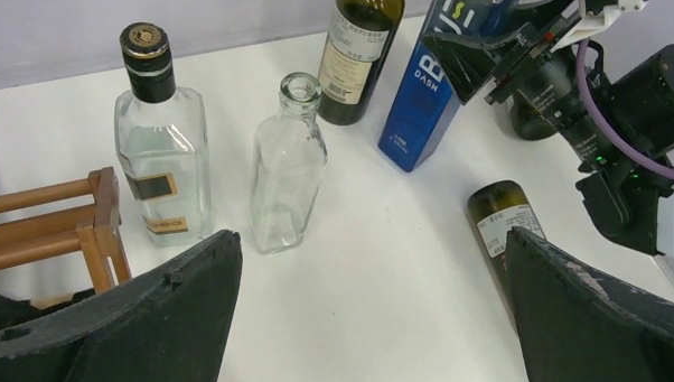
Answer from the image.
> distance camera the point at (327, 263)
about 560 mm
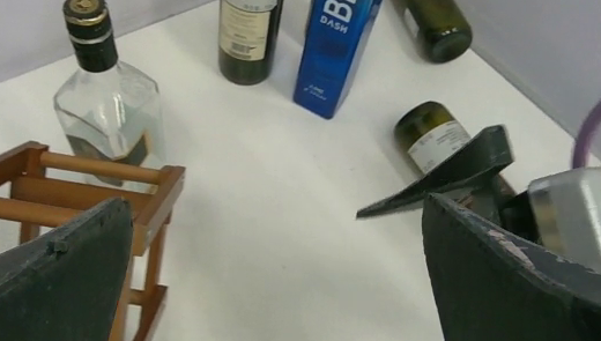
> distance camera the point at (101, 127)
about 373 mm
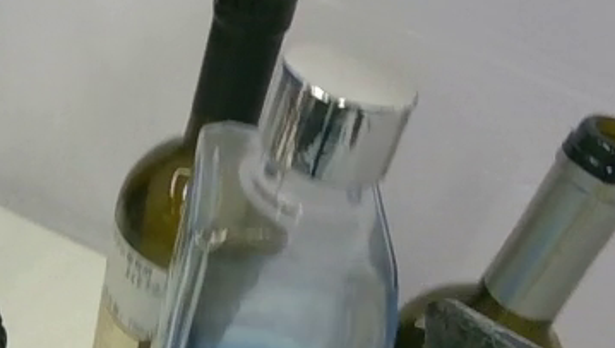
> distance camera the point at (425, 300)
about 308 mm
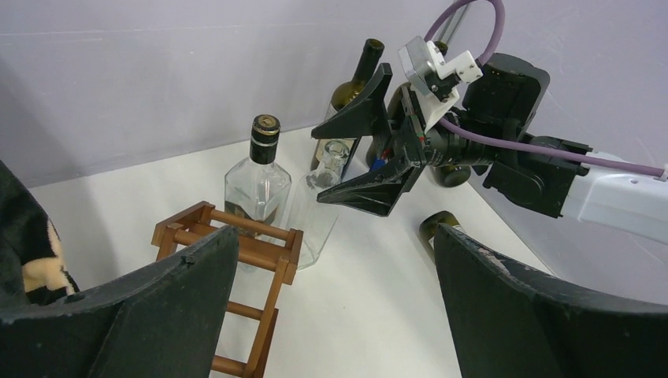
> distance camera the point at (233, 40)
about 550 mm
